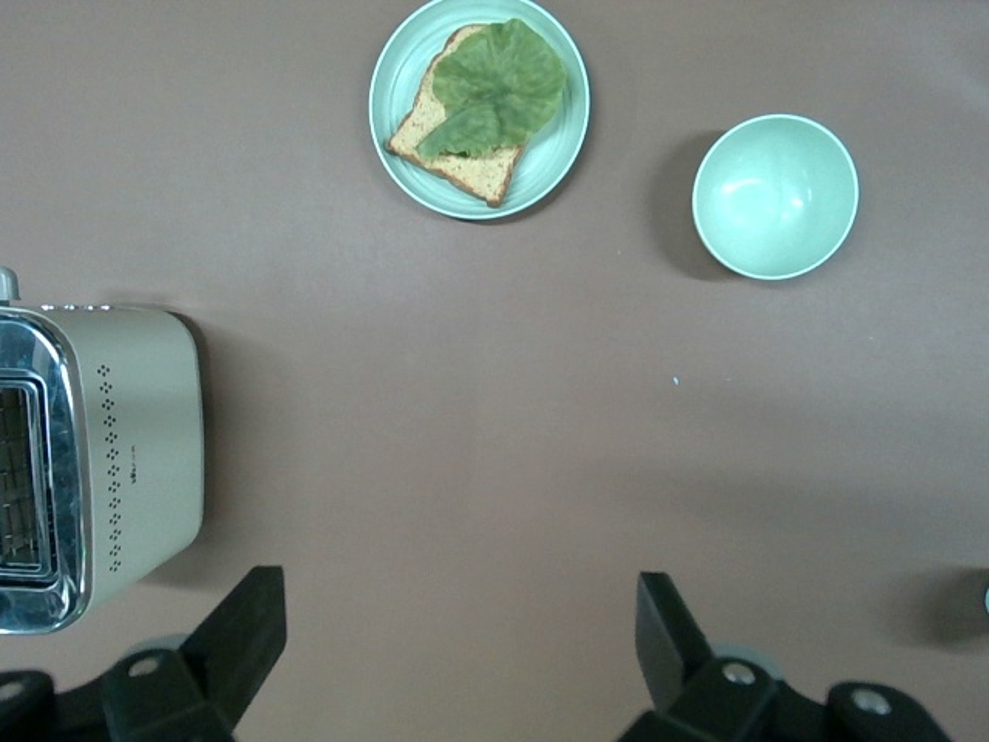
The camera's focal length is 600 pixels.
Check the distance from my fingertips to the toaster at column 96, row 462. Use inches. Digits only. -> 16.3
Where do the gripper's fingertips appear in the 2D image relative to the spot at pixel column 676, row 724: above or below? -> above
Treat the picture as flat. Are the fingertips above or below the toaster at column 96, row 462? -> below
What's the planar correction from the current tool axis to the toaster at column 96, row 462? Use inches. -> 11.7 left; 1.1 down
